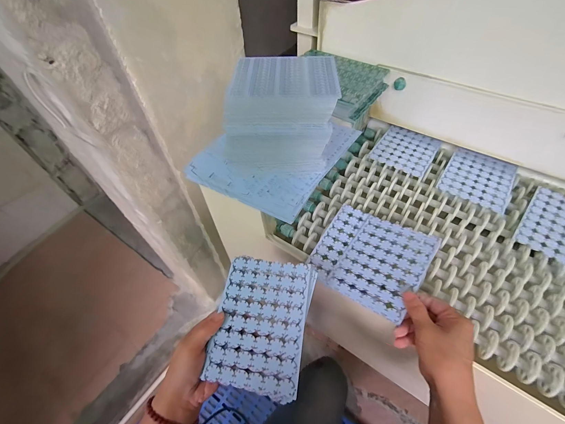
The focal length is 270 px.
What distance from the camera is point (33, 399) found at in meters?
1.136

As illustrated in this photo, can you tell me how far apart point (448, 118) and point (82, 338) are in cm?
169.8

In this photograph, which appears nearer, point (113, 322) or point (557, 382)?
point (557, 382)

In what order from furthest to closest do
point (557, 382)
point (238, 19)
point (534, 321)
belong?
point (238, 19) → point (534, 321) → point (557, 382)

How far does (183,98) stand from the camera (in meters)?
0.652

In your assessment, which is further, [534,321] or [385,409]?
[385,409]

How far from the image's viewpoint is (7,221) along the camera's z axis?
1.430 metres

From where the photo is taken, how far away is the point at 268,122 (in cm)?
34.5

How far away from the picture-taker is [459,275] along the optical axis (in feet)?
1.442

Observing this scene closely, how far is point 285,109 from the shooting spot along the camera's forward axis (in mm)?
335

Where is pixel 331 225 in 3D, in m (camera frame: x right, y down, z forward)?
(0.087, 0.024, 0.479)

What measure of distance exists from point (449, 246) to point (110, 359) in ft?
4.832

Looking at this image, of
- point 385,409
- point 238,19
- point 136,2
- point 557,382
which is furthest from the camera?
point 385,409

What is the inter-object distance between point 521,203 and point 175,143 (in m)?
0.765

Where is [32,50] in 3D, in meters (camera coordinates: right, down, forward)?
(-0.394, -0.255, 0.423)

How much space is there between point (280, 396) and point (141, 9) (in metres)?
0.642

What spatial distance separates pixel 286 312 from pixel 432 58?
0.540 metres

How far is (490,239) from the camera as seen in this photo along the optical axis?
1.548ft

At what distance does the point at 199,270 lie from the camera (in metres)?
1.065

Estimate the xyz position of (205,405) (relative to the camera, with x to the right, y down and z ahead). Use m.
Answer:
(-0.108, 0.270, 0.379)

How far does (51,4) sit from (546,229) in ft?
2.867

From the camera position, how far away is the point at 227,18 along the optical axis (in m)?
0.669

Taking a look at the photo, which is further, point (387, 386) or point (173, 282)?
point (173, 282)
